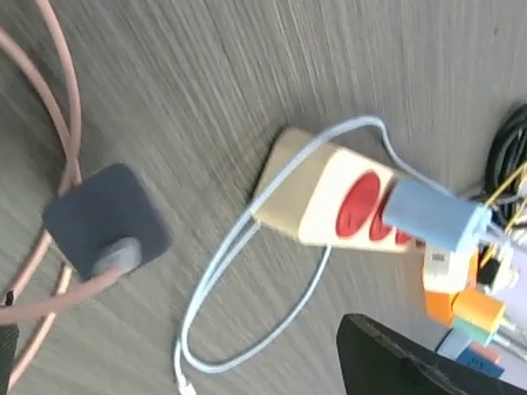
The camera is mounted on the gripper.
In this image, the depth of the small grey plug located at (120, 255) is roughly 14.6 centimeters.
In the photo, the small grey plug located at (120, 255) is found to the left of the gripper.
